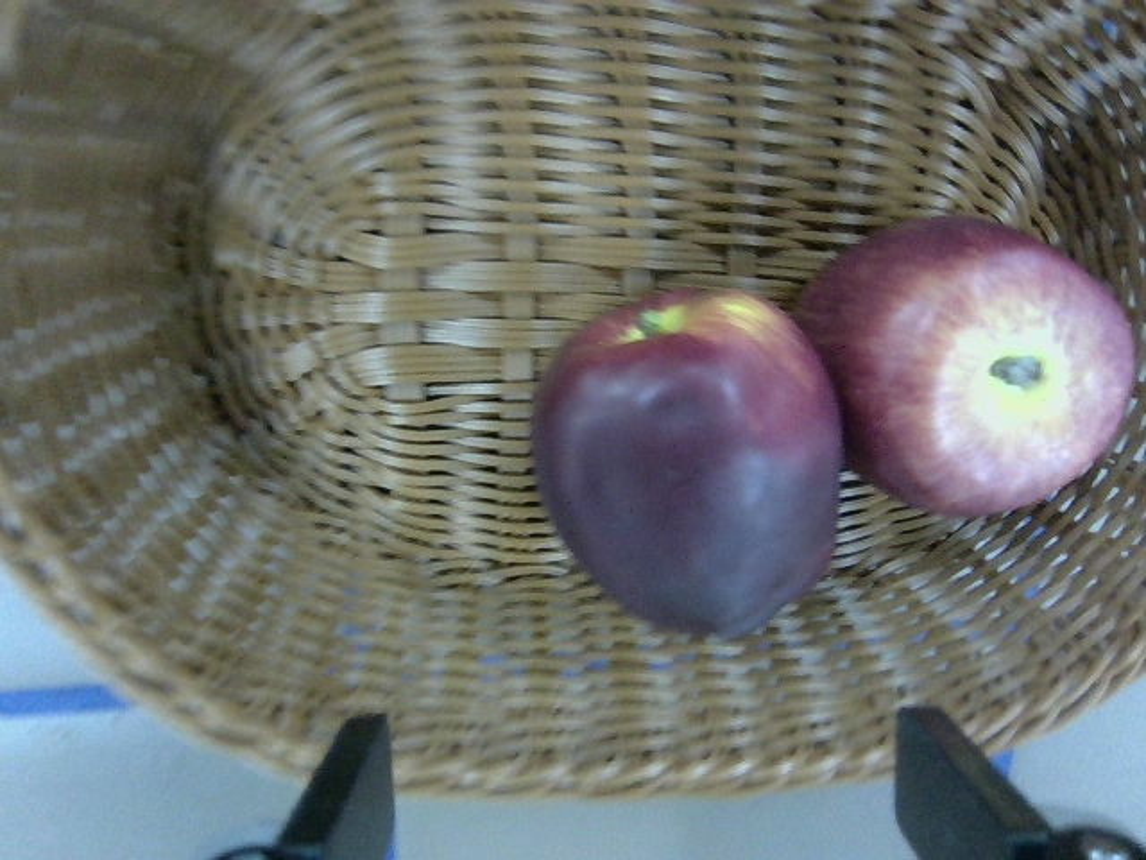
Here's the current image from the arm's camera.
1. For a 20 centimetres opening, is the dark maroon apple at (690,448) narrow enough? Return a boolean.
true
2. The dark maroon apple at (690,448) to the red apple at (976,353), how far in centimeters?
About 7.2 centimetres.
